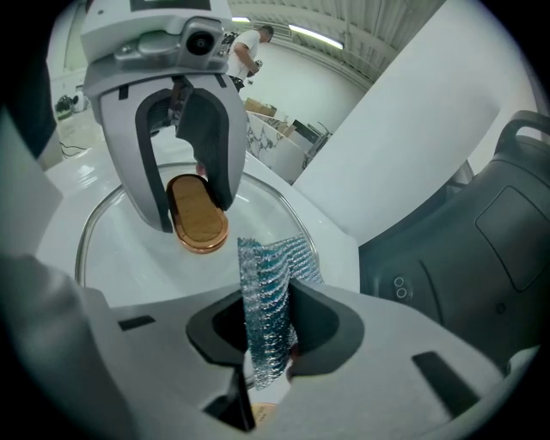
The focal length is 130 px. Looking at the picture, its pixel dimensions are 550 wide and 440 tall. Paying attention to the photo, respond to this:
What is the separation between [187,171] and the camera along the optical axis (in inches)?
7.22

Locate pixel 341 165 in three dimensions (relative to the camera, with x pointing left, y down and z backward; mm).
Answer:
(-132, -103, -241)

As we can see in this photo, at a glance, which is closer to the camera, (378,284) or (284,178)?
(378,284)

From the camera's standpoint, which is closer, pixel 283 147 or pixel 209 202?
pixel 209 202

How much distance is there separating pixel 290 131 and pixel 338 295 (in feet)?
2.81

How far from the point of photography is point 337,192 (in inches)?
10.75

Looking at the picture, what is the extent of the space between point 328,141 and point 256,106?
394.6cm

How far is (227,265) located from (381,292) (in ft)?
1.08

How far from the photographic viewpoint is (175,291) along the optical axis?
12.0 cm

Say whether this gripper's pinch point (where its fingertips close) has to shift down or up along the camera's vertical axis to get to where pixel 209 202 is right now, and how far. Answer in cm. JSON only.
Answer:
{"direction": "up", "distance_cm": 6.3}

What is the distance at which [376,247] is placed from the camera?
0.32 m

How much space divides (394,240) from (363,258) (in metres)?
0.10

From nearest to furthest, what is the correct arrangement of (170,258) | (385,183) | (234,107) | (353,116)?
(234,107)
(170,258)
(353,116)
(385,183)

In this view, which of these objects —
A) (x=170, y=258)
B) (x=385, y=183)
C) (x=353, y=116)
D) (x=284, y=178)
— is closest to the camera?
(x=170, y=258)

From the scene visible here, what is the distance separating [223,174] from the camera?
9.0 centimetres

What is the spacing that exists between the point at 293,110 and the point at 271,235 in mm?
4305

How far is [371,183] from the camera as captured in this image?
0.23 metres

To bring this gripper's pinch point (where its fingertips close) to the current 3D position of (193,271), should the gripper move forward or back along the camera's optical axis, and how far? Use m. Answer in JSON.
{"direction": "forward", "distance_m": 0.036}

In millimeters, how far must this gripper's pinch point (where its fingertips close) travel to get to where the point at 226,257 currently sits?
92

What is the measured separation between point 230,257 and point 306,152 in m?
0.56

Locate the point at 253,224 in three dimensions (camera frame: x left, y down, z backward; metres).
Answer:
(0.042, 0.016, -0.215)

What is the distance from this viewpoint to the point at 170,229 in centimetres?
7.0

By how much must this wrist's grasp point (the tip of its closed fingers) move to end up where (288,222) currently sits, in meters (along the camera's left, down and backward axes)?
(-0.026, -0.041, -0.124)

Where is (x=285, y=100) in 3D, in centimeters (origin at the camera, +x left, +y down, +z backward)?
(-23.2, -344.0, -307.2)

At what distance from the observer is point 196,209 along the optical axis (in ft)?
0.27

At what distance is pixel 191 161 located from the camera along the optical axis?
7.84 inches

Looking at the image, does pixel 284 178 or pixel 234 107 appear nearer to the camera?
pixel 234 107
